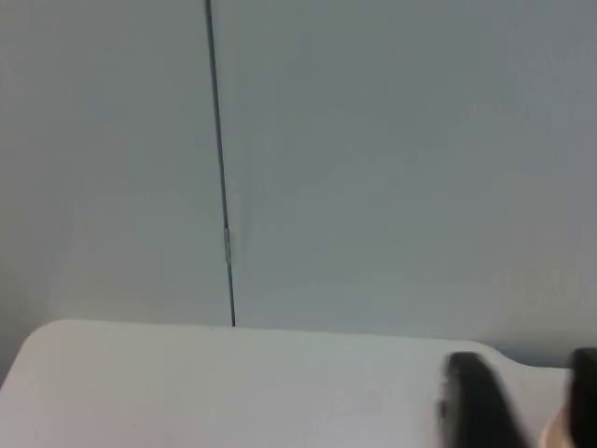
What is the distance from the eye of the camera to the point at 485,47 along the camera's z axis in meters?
0.394

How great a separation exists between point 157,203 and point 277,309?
0.574 feet

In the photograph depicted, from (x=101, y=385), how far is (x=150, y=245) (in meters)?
0.150

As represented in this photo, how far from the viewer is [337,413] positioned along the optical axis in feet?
1.811

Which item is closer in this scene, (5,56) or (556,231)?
(5,56)

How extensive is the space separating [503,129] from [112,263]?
37.6cm

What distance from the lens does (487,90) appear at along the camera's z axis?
0.416 m

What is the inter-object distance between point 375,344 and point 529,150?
266mm

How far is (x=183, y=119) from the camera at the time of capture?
443 mm

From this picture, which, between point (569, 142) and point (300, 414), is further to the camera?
point (300, 414)

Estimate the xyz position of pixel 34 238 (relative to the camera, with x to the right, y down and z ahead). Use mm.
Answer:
(-251, 4, 542)

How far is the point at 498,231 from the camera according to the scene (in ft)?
1.673

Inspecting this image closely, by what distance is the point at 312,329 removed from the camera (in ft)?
2.033

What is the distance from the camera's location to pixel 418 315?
1.955ft

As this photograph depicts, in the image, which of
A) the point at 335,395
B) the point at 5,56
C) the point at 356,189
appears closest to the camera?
the point at 5,56

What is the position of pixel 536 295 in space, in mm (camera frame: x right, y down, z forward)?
(231, 60, 566)

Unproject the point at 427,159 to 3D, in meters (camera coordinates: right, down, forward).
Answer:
(0.101, -0.060, 0.459)

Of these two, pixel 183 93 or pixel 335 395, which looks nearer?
pixel 183 93

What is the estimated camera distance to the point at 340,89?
1.377 ft

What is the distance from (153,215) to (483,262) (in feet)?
1.010

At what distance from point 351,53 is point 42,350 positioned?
436 millimetres

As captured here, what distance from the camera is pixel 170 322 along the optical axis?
2.045 feet

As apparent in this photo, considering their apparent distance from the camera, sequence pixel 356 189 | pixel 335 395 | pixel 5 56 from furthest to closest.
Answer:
pixel 335 395, pixel 356 189, pixel 5 56
